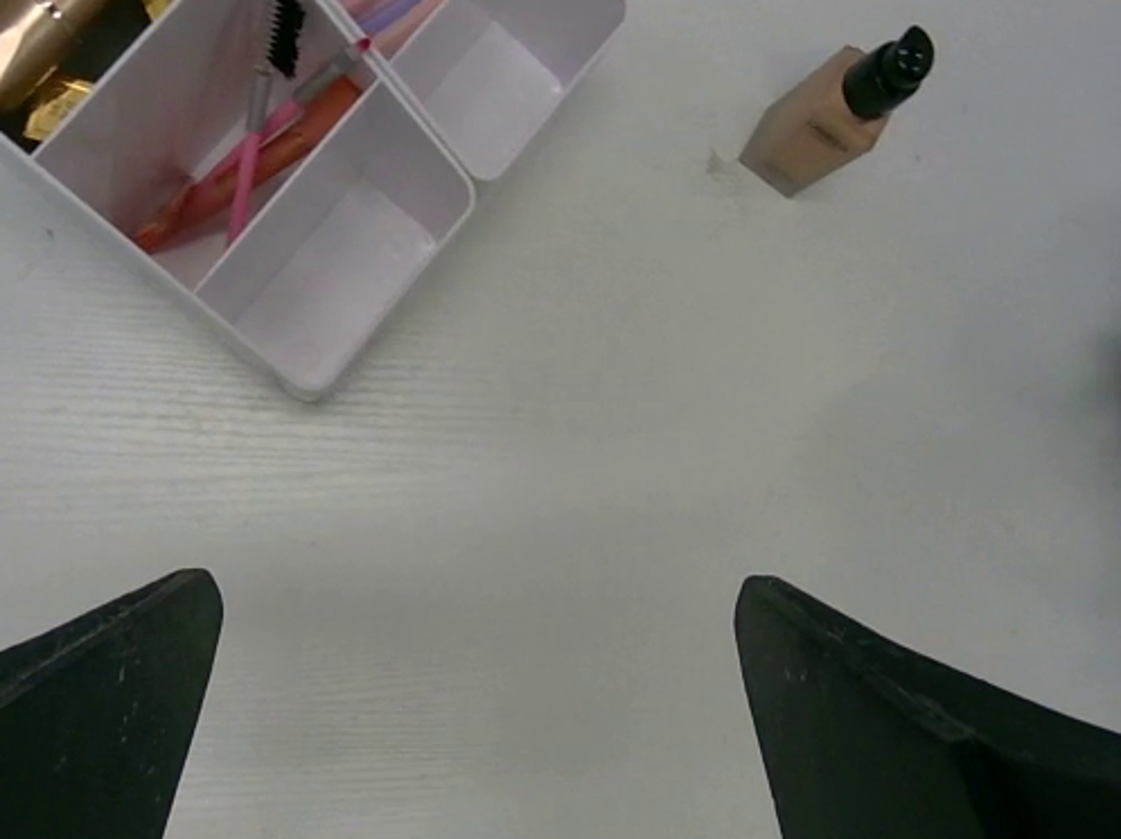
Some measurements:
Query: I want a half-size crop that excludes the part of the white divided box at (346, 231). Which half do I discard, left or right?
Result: Left.
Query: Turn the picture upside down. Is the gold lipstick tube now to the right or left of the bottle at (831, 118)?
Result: Right.
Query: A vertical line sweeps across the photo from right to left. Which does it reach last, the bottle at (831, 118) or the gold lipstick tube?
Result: The gold lipstick tube.
